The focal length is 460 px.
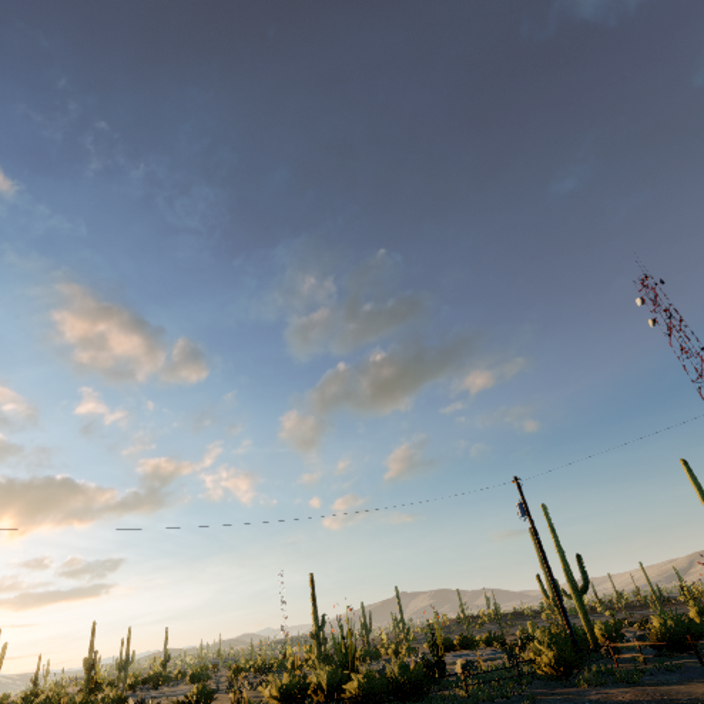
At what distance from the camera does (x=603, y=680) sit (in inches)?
633

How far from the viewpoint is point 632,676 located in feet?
57.0

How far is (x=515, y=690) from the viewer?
59.2 feet

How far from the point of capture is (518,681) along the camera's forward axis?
62.1 ft

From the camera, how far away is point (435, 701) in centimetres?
1559

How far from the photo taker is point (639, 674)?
17.5 metres

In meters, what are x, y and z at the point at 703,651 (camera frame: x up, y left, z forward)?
(-14.26, -16.41, 21.56)

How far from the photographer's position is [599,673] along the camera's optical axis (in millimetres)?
18534

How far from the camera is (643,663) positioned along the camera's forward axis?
20722 mm

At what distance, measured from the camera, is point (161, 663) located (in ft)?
244
